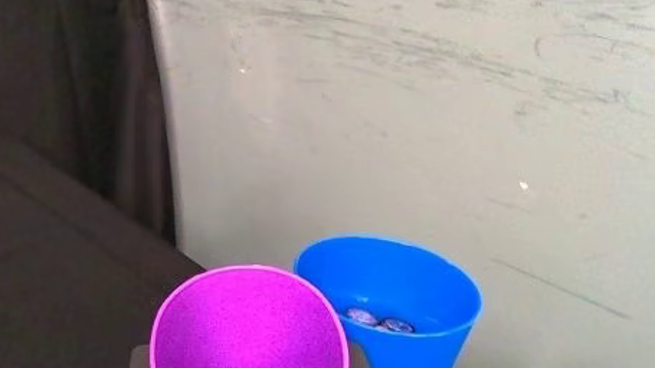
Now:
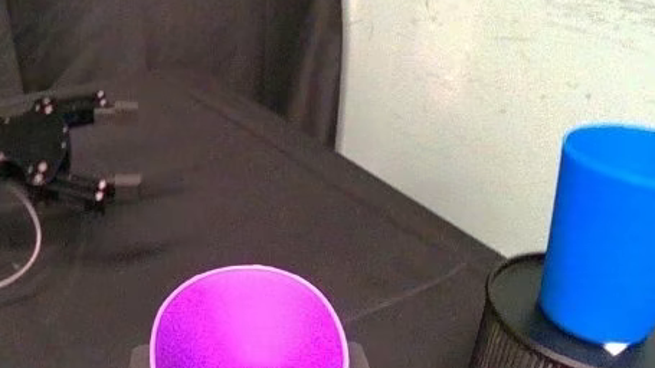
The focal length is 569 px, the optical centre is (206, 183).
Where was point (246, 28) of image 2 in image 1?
[55, 84]
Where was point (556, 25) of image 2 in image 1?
[346, 66]
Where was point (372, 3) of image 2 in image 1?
[184, 47]
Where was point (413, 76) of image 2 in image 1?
[233, 120]
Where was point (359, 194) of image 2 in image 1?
[159, 277]
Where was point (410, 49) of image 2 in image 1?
[226, 93]
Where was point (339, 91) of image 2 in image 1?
[167, 137]
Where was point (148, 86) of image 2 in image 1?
out of view
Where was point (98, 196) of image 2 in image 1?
out of view
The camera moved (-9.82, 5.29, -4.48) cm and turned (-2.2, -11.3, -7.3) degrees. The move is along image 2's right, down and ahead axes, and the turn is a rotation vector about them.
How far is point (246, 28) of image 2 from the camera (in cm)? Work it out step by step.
In image 1: (55, 84)
Lens distortion: small
Without the rotation = (55, 84) rotated by (2.2, 11.3, 7.3) degrees = (184, 54)
Parallax in x = 184 − 246 = -62 px
Pixels from centre = 184 − 206 = -22 px
Depth = (focal length × move right − pixels from centre × move ahead) / parallax = (569 × (-9.82) − (-22) × (-4.48)) / (-62) = (-5587.58 − 98.56) / (-62) = -5686.14 / (-62) = 91.7 cm
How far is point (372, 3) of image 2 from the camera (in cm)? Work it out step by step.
In image 1: (184, 47)
Lens distortion: small
Without the rotation = (184, 47) rotated by (2.2, 11.3, 7.3) degrees = (317, 27)
Parallax in x = 317 − 372 = -55 px
Pixels from centre = 317 − 206 = 111 px
Depth = (focal length × move right − pixels from centre × move ahead) / parallax = (569 × (-9.82) − 111 × (-4.48)) / (-55) = (-5587.58 − (-497.28)) / (-55) = -5090.3 / (-55) = 92.6 cm
